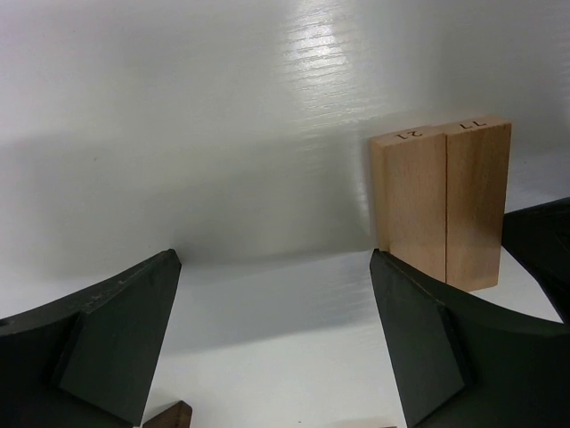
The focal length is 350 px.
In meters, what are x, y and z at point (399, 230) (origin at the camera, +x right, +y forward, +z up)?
(0.045, 0.140, -0.006)

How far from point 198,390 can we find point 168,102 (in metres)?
0.148

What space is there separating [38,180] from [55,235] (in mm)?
24

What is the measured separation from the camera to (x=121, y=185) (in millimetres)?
135

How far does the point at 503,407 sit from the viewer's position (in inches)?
2.48

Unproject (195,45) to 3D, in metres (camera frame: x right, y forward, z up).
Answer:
(-0.031, 0.117, 0.057)

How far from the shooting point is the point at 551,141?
0.473 feet

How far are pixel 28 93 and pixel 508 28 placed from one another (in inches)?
6.72

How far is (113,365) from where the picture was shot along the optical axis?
0.308 feet

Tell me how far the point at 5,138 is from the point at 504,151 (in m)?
0.183

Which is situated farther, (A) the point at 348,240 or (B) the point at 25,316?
(A) the point at 348,240

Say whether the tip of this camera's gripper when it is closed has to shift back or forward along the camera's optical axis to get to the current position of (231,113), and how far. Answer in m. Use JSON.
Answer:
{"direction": "back", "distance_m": 0.021}

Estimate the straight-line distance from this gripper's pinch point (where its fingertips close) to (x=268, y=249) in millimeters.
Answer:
6

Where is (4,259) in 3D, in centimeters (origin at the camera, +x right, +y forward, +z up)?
(-11.8, 14.4, -1.9)

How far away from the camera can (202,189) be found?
139mm

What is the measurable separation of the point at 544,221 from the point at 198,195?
0.424ft

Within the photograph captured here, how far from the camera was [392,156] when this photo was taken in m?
0.128

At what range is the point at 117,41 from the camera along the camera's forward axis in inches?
4.52

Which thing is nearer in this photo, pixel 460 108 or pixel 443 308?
pixel 443 308

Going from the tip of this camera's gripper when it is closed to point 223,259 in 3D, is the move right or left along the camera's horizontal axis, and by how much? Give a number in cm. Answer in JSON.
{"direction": "left", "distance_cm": 2.2}

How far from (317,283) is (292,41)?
0.335 feet

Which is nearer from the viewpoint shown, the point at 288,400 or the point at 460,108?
the point at 460,108

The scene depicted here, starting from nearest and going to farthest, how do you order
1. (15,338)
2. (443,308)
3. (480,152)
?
(15,338)
(443,308)
(480,152)

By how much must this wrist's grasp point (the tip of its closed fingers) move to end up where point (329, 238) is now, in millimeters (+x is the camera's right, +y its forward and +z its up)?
(25, 5, 8)

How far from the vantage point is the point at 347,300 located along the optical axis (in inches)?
6.67

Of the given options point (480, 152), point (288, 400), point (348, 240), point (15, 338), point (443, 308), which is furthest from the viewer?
point (288, 400)

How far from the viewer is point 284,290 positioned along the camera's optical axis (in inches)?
6.43
